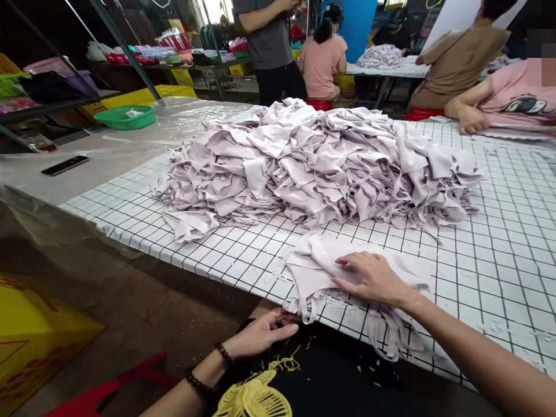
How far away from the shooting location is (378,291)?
289mm

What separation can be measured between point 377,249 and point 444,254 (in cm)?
15.7

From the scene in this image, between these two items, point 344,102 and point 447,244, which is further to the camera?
point 344,102

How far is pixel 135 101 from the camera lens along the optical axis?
1.65 metres

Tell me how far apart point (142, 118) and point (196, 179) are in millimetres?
873

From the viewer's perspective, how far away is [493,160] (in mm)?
645

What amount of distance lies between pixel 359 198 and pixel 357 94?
3.18 m

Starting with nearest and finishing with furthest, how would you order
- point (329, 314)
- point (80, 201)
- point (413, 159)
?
point (329, 314) → point (413, 159) → point (80, 201)

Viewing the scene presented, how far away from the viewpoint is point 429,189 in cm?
43.3

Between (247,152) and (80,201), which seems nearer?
(247,152)

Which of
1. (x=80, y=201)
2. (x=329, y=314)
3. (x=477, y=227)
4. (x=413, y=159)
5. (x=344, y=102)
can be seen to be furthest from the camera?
(x=344, y=102)

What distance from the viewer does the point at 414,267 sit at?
39.0cm

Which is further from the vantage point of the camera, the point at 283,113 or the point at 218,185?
the point at 283,113

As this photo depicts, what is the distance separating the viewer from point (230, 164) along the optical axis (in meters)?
0.49

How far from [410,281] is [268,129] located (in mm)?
590

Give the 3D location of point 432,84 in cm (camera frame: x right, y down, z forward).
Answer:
(122.1, -130.6, 137.4)

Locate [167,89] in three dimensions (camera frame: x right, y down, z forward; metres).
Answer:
(-0.928, -1.342, 1.611)

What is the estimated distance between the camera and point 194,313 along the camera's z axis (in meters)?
1.01

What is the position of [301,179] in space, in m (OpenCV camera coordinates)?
(0.060, -0.096, 0.449)

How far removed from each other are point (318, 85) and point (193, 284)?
2585 millimetres

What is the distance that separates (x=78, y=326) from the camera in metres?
0.98

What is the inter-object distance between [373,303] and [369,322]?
0.04m

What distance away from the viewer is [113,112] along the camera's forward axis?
3.520 feet
